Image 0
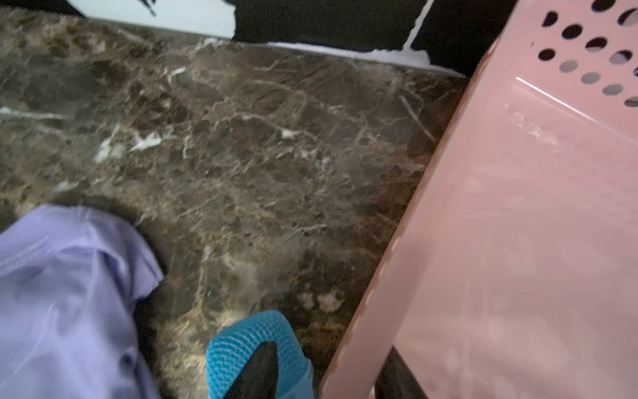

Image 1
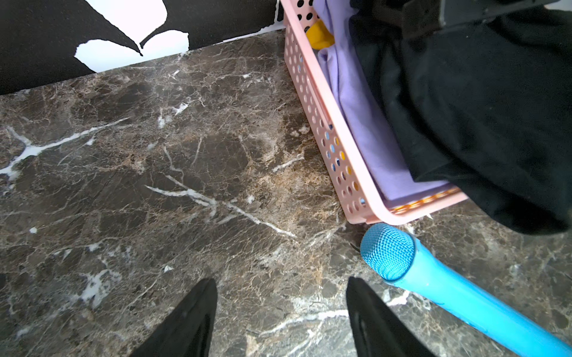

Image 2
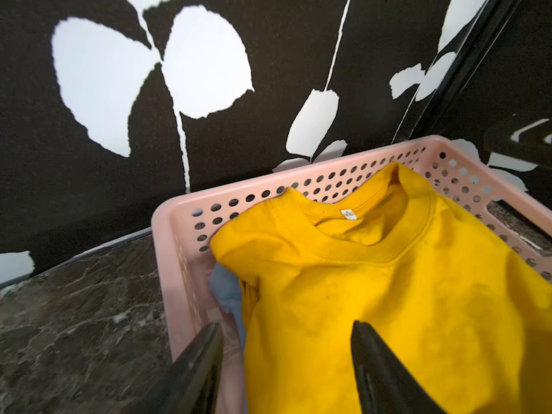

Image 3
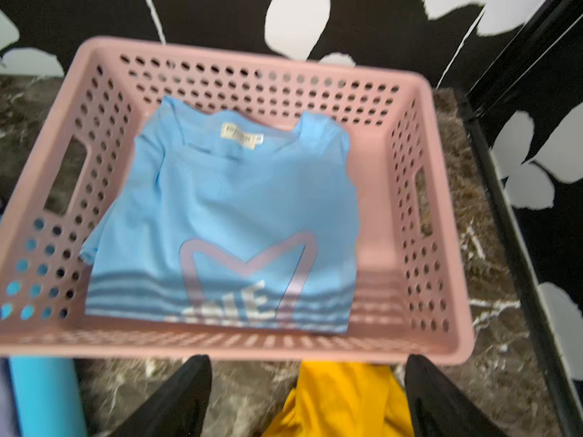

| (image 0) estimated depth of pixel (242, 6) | 19.0 cm |
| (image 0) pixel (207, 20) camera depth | 20.0 cm |
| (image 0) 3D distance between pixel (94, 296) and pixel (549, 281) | 26.6 cm |
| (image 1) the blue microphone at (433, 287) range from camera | 17.5 cm |
